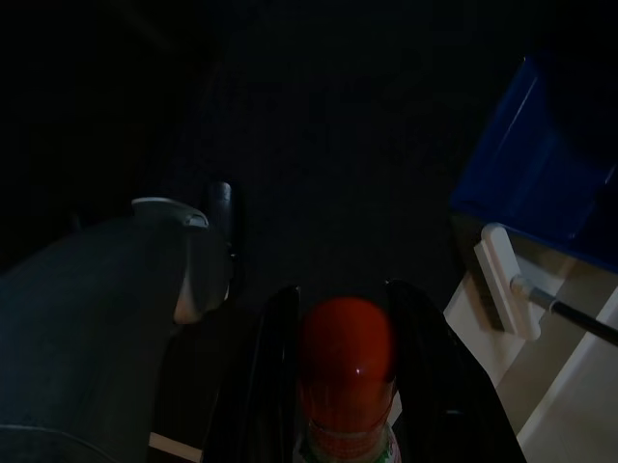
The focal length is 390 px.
At what distance from the camera does the red cap at (344,351) appear? 3.2 inches.
How far away from the viewer does the blue bucket at (555,164) sit? 21.7 inches.
How far is point (325,396) from me, looking through this camera? 3.3 inches.
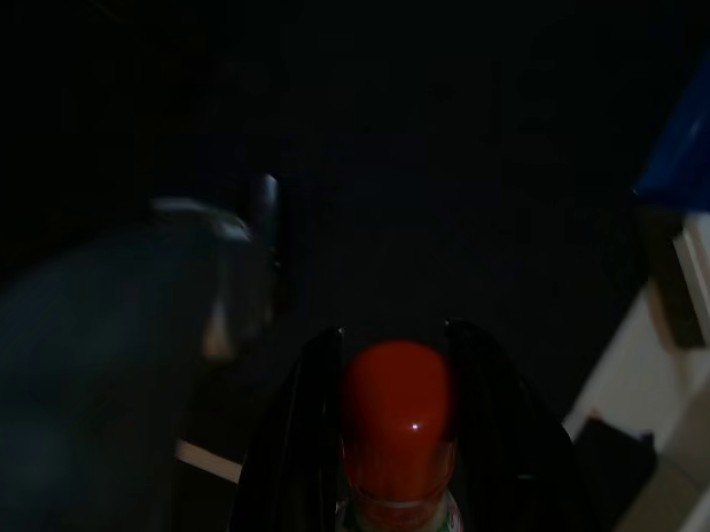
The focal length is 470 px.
At what distance from the camera does the red-capped bottle at (397,428) appear? 3.2 inches.
How far away from the viewer does point (587,219) sit? 22.4 inches.
How far is point (407,138) from me, looking through this camera? 23.3 inches.
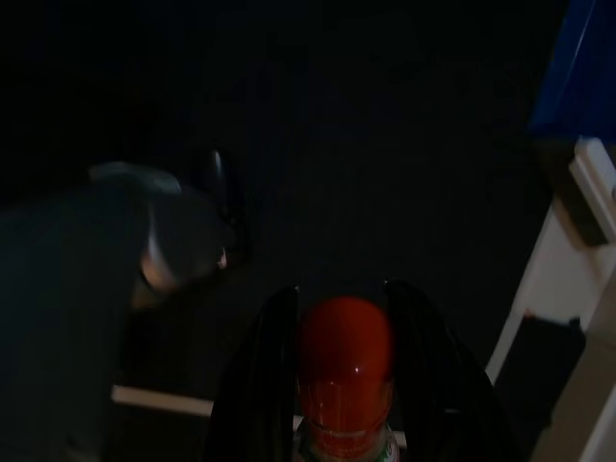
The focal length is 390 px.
At what distance from the camera does the red-capped bottle at (344,371) appear? 3.2 inches.
How far away from the viewer does point (460,283) sit? 25.7 inches.
How far is point (386,192) from me, looking through this camera? 24.5 inches.
